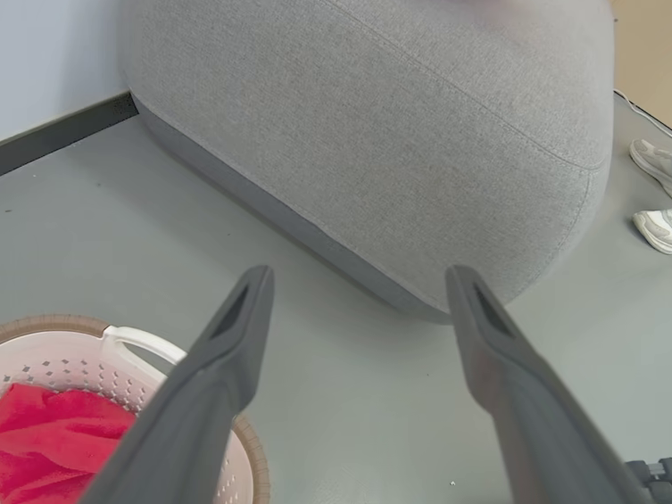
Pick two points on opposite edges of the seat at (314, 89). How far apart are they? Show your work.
Real span ≈ 53.5 cm
Endpoints: (120, 40), (610, 165)
Span in the image = √((610 - 120)² + (165 - 40)²) = 506 px
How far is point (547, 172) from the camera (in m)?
0.40
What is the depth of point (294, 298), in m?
0.56
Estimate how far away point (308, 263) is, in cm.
60.2
